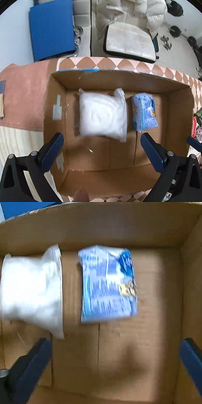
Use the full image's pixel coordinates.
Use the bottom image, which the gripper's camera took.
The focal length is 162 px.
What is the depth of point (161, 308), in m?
0.217
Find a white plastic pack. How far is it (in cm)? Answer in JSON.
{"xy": [30, 291], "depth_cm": 19.2}
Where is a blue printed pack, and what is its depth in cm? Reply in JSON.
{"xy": [107, 286], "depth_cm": 20.0}
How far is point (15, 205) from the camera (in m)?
0.546
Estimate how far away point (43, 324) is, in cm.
20.2
